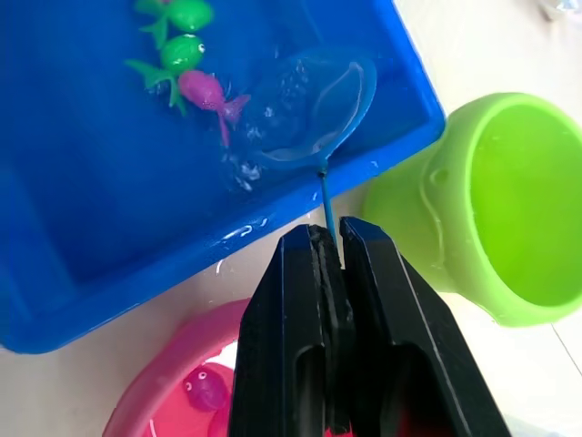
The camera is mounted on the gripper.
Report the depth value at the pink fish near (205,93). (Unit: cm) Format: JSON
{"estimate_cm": 17.6}

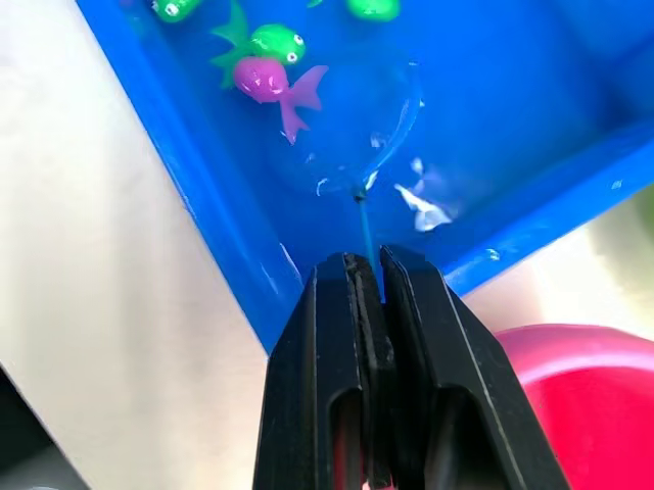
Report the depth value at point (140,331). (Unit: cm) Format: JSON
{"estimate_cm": 17.8}

